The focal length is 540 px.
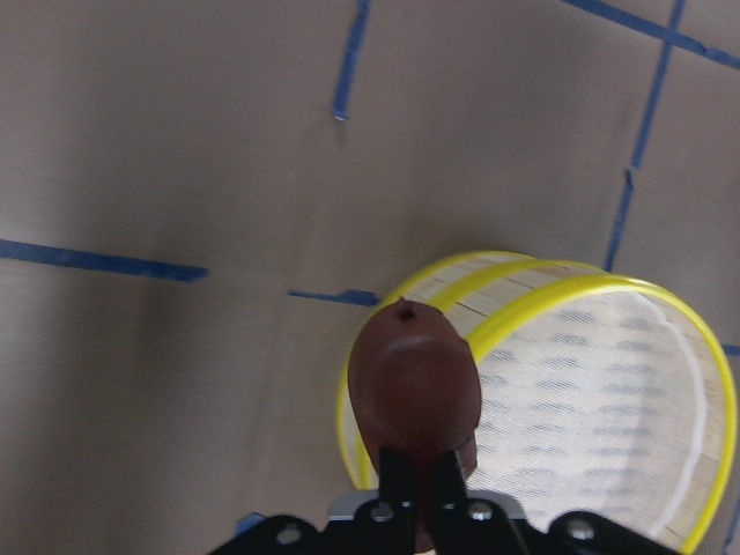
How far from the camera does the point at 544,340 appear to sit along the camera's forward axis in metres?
0.314

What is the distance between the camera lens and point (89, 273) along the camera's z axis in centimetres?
31.5

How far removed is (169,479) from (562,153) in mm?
358

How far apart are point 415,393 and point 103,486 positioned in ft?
0.972

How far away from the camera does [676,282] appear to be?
1.498 ft

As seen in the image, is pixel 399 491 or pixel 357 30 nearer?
pixel 399 491

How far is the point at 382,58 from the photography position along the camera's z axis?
0.348m

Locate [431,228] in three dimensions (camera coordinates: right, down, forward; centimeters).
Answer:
(4.1, -3.6, 37.7)

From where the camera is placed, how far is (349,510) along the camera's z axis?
0.396 ft

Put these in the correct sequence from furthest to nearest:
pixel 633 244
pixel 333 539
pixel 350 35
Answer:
1. pixel 633 244
2. pixel 350 35
3. pixel 333 539

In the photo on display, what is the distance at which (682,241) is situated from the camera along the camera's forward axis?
0.452 meters

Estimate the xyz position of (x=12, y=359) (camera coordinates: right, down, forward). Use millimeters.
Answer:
(-209, 46, 310)

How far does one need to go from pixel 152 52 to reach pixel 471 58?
204 millimetres

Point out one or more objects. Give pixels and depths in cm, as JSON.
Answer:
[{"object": "bun", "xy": [415, 389], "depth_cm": 12.4}]

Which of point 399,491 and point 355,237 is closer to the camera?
point 399,491

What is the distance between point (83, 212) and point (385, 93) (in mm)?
199

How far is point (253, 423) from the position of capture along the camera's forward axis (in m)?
0.360

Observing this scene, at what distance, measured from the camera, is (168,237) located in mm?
325
